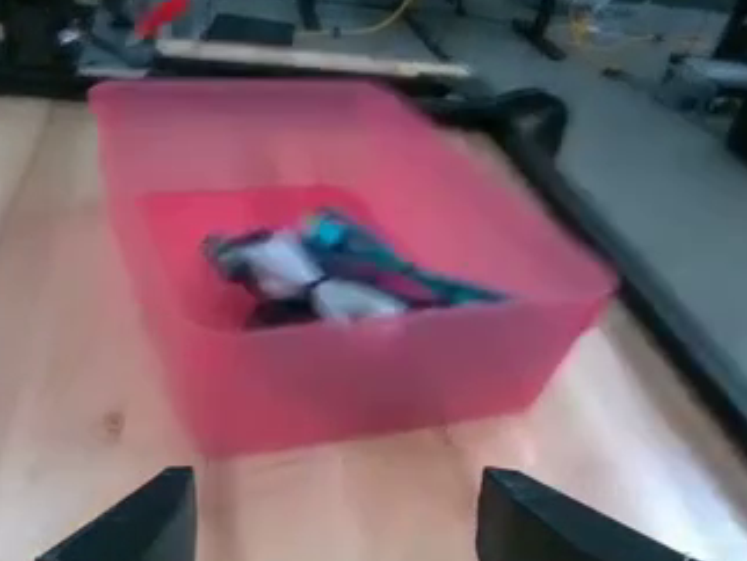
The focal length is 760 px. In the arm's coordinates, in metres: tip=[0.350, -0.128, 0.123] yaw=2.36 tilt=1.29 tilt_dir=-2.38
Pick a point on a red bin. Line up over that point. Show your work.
Red bin: pixel (339, 362)
Spot straight below the gripper: below the image
Error right in the image ~ 0.018 m
Error up in the image ~ 0.155 m
Image right, in the arm's axes = (cos(yaw), sin(yaw)) = (cos(2.36), sin(2.36)) = (-0.710, 0.704)
Image up, in the arm's axes = (-sin(yaw), cos(yaw)) = (-0.704, -0.710)
Move = error right * image right + error up * image up = 0.018 * (-0.710, 0.704) + 0.155 * (-0.704, -0.710) = (-0.122, -0.097) m
Goal = tip + move = (0.350, -0.128) + (-0.122, -0.097) = (0.228, -0.225) m
Length of the move = sqrt((-0.122)**2 + (-0.097)**2) = 0.156 m
Lined up before the move (within 0.02 m)? 0.156 >= 0.02, so no
